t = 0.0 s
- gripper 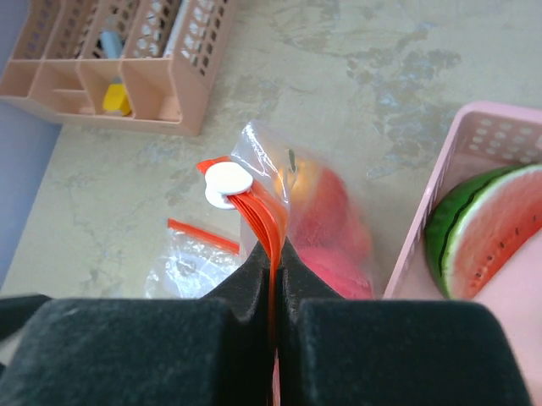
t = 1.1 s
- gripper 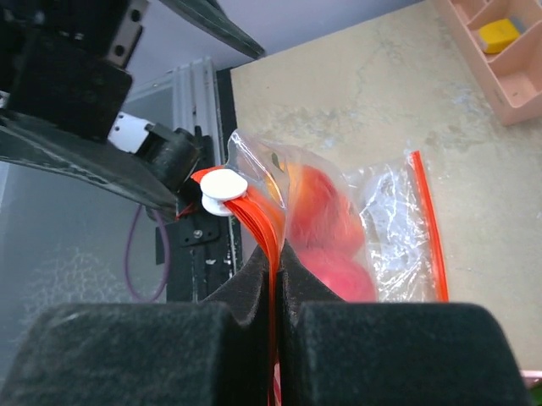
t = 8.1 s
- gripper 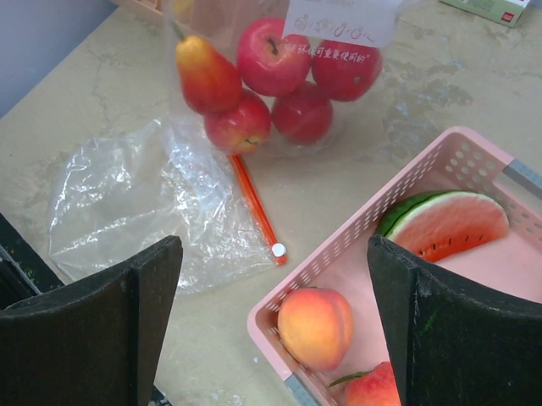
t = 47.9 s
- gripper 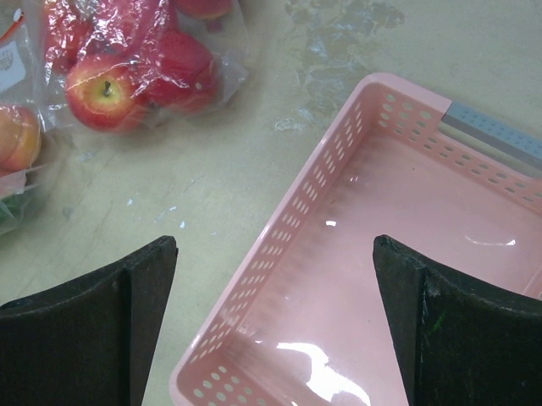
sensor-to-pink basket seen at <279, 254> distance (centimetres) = 30.9
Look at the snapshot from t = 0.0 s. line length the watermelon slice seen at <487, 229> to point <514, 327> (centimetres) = 9.8
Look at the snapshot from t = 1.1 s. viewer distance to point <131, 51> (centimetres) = 18.7
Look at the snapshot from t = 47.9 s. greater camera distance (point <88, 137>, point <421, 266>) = point <88, 137>
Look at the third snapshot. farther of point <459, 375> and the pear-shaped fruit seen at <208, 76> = pear-shaped fruit seen at <208, 76>
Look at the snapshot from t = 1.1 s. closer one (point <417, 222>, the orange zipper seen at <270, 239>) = orange zipper seen at <270, 239>
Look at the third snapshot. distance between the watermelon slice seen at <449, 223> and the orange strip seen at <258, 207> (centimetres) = 21.4
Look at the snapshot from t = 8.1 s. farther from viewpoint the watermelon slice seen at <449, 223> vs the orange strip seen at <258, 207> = orange strip
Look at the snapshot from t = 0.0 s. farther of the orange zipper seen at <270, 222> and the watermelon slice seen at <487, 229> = watermelon slice
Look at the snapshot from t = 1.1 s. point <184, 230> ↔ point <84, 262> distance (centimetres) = 20.3
